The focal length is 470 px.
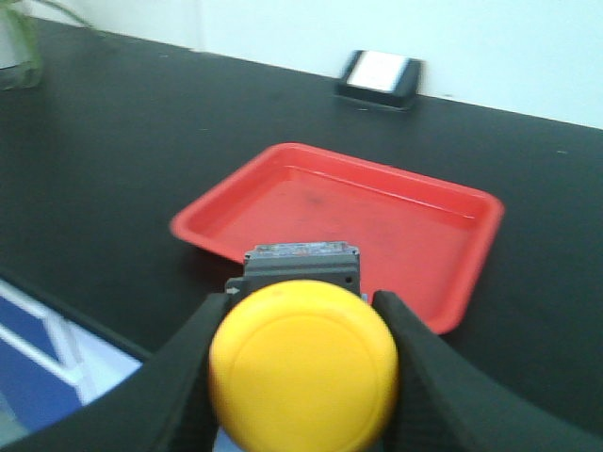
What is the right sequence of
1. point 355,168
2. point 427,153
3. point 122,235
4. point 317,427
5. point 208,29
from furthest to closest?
point 208,29
point 427,153
point 355,168
point 122,235
point 317,427

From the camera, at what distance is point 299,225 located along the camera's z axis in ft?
1.911

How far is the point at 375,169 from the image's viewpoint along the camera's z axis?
2.105 feet

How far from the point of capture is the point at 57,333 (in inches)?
24.96

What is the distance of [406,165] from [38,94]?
75.5 centimetres

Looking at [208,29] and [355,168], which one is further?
[208,29]

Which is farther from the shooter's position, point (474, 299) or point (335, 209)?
point (335, 209)

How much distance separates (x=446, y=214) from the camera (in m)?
0.604

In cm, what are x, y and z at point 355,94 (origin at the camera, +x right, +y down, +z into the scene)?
(11.2, -23.2, 92.5)

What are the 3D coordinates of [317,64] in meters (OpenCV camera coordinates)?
(0.040, -0.330, 1.046)

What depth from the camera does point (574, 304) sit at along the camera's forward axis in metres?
0.475

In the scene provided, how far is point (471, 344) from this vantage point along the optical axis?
17.06 inches

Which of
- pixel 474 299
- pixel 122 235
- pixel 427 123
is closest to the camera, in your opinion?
pixel 474 299

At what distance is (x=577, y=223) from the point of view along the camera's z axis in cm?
59.1

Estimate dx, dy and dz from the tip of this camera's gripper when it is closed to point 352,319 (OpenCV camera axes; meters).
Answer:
(0.010, -0.009, -0.031)

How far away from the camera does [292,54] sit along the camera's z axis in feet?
3.499

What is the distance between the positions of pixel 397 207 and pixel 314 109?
34.9 centimetres

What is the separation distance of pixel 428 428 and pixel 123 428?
0.138 feet

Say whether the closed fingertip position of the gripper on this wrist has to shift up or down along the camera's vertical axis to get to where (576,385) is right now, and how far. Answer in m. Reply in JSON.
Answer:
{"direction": "down", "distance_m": 0.119}

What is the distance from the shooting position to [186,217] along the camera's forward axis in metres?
0.549

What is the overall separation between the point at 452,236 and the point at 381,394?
0.521 meters

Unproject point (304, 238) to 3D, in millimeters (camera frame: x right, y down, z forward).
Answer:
(7, 33, 562)

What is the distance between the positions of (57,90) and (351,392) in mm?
1072

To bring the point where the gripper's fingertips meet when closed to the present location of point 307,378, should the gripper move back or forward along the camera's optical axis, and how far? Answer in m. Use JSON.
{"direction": "back", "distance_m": 0.035}

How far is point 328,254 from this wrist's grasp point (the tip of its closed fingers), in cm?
2.6

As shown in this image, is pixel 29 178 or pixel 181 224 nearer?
pixel 181 224

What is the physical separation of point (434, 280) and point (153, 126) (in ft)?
1.866
